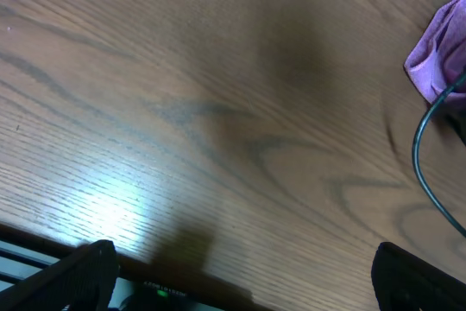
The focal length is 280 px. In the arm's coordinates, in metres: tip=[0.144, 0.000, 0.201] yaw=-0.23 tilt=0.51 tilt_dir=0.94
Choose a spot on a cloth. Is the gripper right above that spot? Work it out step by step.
Cloth: pixel (465, 17)
Going straight down, the gripper lands at: (198, 188)
Gap right in the image ≈ 0.333 m
Gap up in the image ≈ 0.217 m
Image right, in the arm's axes = (cos(yaw), sin(yaw)) = (cos(-0.23), sin(-0.23)) = (0.974, -0.228)
Image up, in the arm's axes = (-sin(yaw), cos(yaw)) = (0.228, 0.974)
Move = gap right × image right + gap up × image up = 0.333 × (0.974, -0.228) + 0.217 × (0.228, 0.974) = (0.374, 0.135) m
Target = tip + move = (0.144, 0.000) + (0.374, 0.135) = (0.518, 0.135) m
Distance to move = √(0.374² + 0.135²) = 0.398 m
Lined up (within 0.02 m)? 0.398 ≥ 0.02, so no
